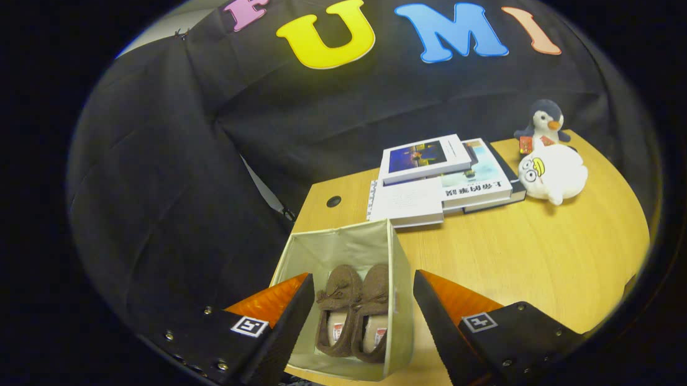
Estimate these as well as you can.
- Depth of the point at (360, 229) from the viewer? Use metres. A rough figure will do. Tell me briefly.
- The point at (360, 229) lies at roughly 0.32 m from the camera.
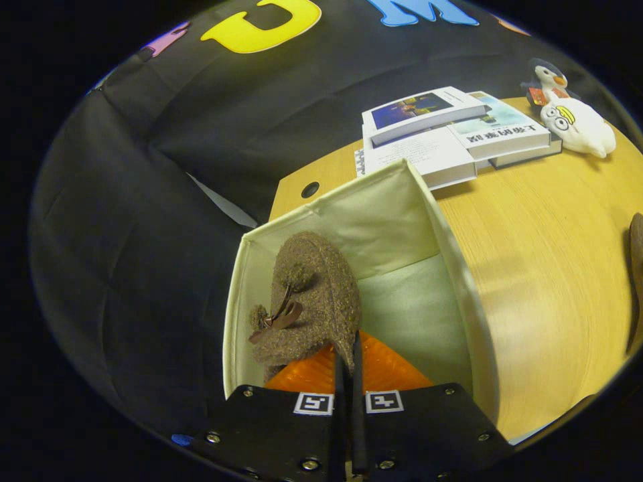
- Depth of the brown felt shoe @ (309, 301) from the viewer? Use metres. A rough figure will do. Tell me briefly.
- The brown felt shoe @ (309, 301) lies at roughly 0.14 m from the camera.
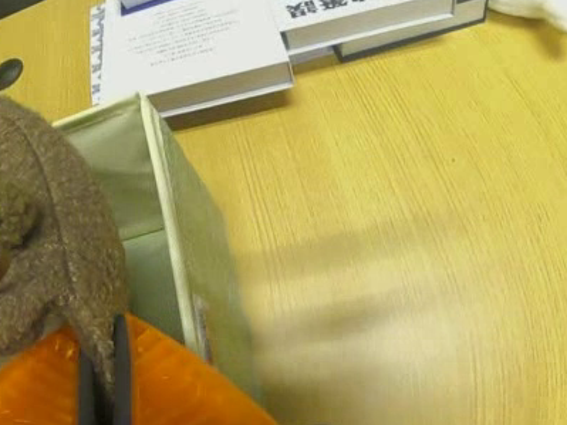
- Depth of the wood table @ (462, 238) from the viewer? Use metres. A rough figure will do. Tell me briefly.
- The wood table @ (462, 238) lies at roughly 0.35 m from the camera.
